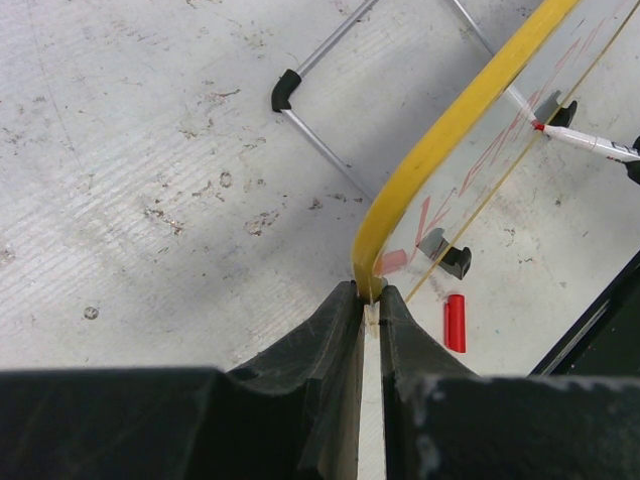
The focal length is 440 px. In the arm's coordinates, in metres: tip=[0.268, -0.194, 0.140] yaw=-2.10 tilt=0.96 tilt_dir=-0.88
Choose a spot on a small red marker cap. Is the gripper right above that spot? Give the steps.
Small red marker cap: at (454, 309)
Where the gripper would land: (284, 269)
Offset right in the image: about 0.121 m
Offset up in the image: about -0.031 m
Image right, in the arm's axes = (cos(yaw), sin(yaw)) = (cos(-2.10), sin(-2.10)) = (-0.505, -0.863)
Image up, in the arm's axes = (-sin(yaw), cos(yaw)) = (0.863, -0.505)
Move = offset right * image right + offset up * image up = 0.121 * (-0.505, -0.863) + (-0.031) * (0.863, -0.505) = (-0.088, -0.089) m
Goal = tip + move = (0.268, -0.194) + (-0.088, -0.089) = (0.180, -0.283) m
Distance to move = sqrt((-0.088)^2 + (-0.089)^2) = 0.125 m
Lined up (within 0.02 m)? 0.125 >= 0.02, so no
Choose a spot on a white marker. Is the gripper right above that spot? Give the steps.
White marker: at (611, 149)
Where the gripper would land: (284, 269)
Offset right in the image: about 0.161 m
Offset up in the image: about 0.070 m
Image right, in the arm's axes = (cos(yaw), sin(yaw)) = (cos(-2.10), sin(-2.10)) = (-0.505, -0.863)
Image up, in the arm's axes = (-sin(yaw), cos(yaw)) = (0.863, -0.505)
Move = offset right * image right + offset up * image up = 0.161 * (-0.505, -0.863) + 0.070 * (0.863, -0.505) = (-0.021, -0.174) m
Goal = tip + move = (0.268, -0.194) + (-0.021, -0.174) = (0.247, -0.368) m
Distance to move = sqrt((-0.021)^2 + (-0.174)^2) = 0.175 m
Lined up (within 0.02 m)? 0.175 >= 0.02, so no
